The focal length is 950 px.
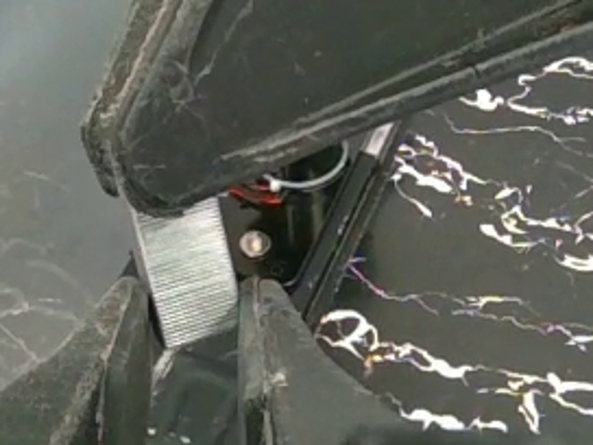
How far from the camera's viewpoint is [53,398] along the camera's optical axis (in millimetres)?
93

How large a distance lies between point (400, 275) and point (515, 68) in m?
0.469

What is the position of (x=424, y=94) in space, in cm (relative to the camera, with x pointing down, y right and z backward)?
(-1.7, 1.7, -12.8)

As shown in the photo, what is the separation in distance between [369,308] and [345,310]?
1.5cm

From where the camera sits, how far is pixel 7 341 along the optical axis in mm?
578

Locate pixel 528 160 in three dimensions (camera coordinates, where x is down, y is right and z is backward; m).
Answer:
(-0.042, 0.156, -0.648)

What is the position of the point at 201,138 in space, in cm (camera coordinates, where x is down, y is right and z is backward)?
(-1.1, -1.3, -12.3)

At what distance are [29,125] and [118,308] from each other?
0.601 meters

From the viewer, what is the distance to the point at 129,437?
121 mm

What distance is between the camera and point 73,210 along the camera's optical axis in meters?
0.640

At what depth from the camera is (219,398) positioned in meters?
0.551

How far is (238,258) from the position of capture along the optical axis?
0.595m

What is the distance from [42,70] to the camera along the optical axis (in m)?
0.732

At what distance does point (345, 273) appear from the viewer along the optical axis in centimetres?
59.7

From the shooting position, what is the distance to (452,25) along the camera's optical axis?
0.130m
